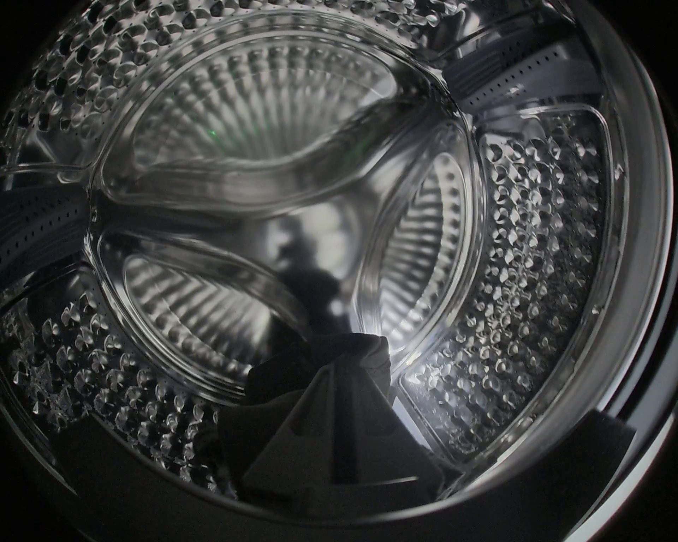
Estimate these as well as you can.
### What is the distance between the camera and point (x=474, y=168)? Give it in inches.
Approx. 8.1 in

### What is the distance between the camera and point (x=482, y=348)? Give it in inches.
Approx. 7.9 in

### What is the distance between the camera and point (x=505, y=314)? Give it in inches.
Approx. 7.4 in

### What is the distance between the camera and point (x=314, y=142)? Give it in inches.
Approx. 5.5 in

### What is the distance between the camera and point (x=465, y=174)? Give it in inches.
Approx. 8.4 in

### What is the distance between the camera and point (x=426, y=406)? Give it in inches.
Approx. 8.5 in

